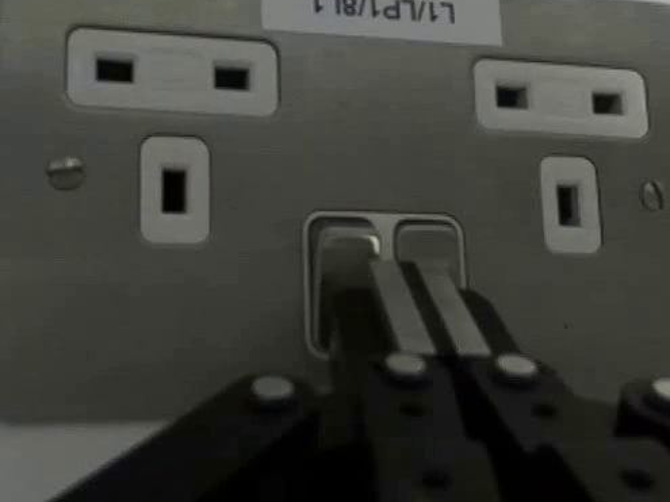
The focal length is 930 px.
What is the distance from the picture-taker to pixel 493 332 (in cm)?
14.6

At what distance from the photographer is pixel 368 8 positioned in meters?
0.18

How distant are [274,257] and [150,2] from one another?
0.05 metres

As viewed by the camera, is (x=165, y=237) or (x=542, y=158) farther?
(x=542, y=158)

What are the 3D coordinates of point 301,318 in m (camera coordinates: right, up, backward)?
(-0.006, -0.012, -0.170)

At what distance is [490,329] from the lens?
0.15 m

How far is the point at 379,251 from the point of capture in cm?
17.7

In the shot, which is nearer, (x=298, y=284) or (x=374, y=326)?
(x=374, y=326)

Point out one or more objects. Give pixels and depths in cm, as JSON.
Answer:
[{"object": "grey double socket plate", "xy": [130, 318], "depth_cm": 15.9}]

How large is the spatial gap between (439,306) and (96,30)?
0.258ft

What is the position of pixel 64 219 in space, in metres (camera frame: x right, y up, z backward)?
(-0.047, 0.005, -0.158)

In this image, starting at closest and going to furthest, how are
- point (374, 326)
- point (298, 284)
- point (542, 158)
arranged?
point (374, 326) < point (298, 284) < point (542, 158)

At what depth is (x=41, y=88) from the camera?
0.523 feet

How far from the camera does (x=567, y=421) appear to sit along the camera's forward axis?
0.12 meters

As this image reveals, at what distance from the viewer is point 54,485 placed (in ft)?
0.50

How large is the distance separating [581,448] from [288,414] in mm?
34

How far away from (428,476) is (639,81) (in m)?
0.13

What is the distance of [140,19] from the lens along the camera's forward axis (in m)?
0.17
